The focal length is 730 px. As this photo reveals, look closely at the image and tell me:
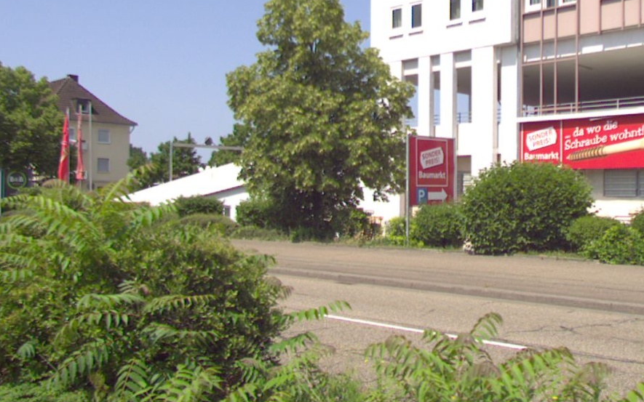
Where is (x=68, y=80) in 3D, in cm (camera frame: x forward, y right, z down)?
(7686, -2562, -1204)

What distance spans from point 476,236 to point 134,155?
47632 mm

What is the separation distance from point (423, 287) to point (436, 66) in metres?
19.7

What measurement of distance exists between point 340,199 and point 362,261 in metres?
10.0

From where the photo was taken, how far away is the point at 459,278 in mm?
13429

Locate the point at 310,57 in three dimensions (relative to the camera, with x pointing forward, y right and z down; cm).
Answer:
(2513, -36, -483)

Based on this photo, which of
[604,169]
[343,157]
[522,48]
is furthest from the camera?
[522,48]

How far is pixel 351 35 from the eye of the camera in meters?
24.1

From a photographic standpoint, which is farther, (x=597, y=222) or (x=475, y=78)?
(x=475, y=78)

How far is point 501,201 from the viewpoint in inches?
703

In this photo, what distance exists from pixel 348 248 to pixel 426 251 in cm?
250

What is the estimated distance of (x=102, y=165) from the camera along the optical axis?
7547 centimetres

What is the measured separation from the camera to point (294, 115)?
23.0 meters

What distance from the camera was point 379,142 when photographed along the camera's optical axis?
24.8 metres

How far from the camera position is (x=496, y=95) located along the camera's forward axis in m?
29.0

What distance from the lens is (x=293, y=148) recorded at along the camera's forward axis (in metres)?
22.7

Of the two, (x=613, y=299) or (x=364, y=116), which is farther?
(x=364, y=116)

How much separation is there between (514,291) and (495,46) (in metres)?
19.2

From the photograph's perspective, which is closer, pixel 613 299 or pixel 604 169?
pixel 613 299

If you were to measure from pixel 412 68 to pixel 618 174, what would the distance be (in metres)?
10.6

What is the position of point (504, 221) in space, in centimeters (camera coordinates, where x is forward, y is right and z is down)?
(1782, 459, 50)

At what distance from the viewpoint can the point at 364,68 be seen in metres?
26.1

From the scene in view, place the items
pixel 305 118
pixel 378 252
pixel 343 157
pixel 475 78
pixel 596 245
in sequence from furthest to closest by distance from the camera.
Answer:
pixel 475 78 > pixel 343 157 > pixel 305 118 > pixel 378 252 > pixel 596 245
